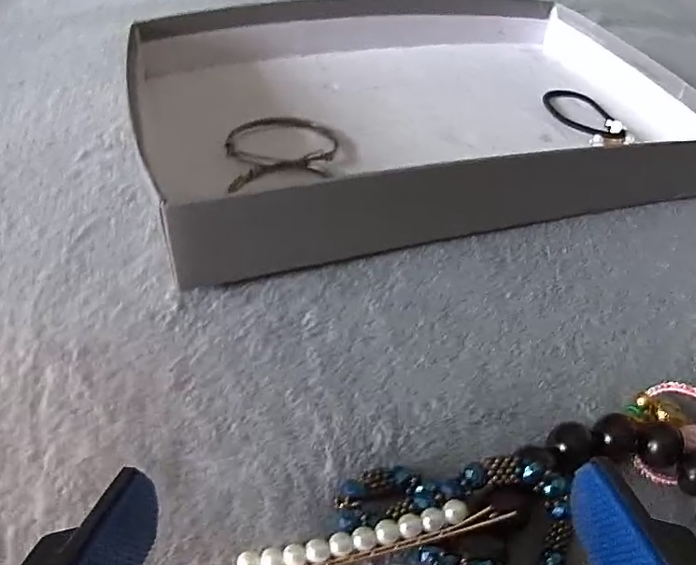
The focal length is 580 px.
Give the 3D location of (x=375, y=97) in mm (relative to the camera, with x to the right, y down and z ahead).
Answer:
(14, -100, 299)

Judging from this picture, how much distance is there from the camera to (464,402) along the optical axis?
0.164m

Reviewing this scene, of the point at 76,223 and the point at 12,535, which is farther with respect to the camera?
the point at 76,223

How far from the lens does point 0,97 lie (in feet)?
0.958

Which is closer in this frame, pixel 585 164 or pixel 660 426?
pixel 660 426

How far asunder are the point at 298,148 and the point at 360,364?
123 millimetres

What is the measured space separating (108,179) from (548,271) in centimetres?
18.6

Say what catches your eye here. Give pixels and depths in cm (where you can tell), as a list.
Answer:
- black bead bracelet (663, 446)
- pearl hair clip (357, 546): 12.3 cm
- grey shallow tray (460, 224): 21.0 cm
- thin bangle (282, 145)
- black hair tie (581, 112)

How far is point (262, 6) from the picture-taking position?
30.7 cm

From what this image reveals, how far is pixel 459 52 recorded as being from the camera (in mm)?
355

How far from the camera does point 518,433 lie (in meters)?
0.157

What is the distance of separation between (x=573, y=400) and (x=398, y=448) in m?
0.058

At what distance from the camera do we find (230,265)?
7.21 inches

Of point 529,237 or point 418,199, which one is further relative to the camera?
point 529,237

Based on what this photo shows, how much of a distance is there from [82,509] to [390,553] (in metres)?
0.080

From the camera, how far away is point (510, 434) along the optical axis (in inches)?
6.17

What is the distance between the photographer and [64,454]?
141mm

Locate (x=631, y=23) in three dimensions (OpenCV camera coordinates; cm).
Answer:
(29.8, -28.2, 51.8)
